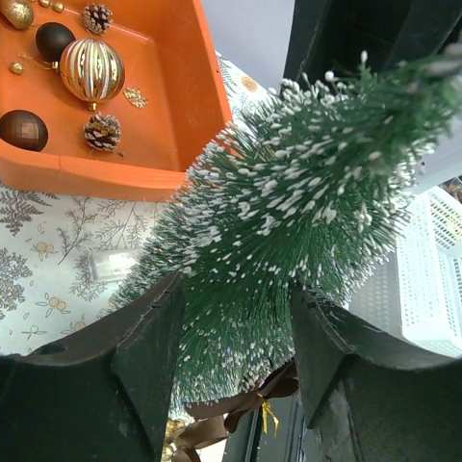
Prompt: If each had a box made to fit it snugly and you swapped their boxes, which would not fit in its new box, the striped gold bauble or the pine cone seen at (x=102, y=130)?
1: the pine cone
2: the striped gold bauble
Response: 2

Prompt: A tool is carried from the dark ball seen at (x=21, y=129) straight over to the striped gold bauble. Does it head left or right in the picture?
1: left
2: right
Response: 2

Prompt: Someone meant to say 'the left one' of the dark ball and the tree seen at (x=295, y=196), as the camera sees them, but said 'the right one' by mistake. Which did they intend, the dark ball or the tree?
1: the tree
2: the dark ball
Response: 2

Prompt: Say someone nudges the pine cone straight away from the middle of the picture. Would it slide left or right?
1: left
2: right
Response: 1

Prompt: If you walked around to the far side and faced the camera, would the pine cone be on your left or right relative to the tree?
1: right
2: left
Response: 1

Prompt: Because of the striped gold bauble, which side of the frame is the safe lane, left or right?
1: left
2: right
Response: 2

